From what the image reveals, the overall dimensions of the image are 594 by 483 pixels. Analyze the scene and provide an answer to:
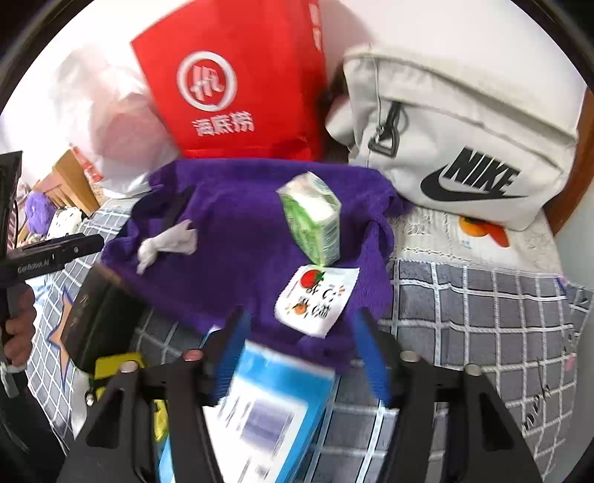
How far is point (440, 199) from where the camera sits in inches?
8.73

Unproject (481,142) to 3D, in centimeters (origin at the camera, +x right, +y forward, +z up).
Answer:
(18.0, 15.6, 11.1)

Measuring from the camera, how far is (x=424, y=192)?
0.741 ft

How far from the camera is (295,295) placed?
0.648 feet

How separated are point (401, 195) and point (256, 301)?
0.198 m

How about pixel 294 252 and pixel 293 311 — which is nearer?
pixel 293 311

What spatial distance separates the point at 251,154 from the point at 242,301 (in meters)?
0.196

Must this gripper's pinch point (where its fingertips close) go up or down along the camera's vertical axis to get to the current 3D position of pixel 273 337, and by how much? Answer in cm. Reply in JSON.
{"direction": "down", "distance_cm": 3.6}

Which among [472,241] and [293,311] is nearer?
[293,311]

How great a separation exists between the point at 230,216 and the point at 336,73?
23.4cm

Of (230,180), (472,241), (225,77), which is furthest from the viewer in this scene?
(230,180)

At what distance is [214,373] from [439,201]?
26.6cm

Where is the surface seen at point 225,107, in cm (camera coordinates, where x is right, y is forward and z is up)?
(-9.4, 22.8, 17.8)

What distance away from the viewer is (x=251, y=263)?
0.231 metres

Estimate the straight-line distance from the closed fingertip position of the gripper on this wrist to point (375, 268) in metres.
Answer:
0.083

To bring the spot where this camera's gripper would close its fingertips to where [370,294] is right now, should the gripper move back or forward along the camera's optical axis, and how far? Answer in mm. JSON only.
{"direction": "forward", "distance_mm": 38}

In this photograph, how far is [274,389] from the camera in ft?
0.381

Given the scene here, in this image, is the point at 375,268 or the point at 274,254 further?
the point at 274,254

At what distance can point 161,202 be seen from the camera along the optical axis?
11.50 inches

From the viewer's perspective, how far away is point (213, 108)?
0.758ft

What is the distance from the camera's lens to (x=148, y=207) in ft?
0.907

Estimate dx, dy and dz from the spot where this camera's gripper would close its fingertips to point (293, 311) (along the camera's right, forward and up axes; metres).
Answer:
(-0.008, 0.058, -0.013)

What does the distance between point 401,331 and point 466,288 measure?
8.9cm

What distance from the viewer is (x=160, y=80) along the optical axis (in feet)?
0.648

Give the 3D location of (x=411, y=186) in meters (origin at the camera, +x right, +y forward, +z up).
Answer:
(0.123, 0.229, 0.075)

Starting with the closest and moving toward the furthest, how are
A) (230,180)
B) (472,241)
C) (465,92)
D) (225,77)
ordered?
(465,92), (225,77), (472,241), (230,180)

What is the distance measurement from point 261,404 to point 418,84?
0.289 metres
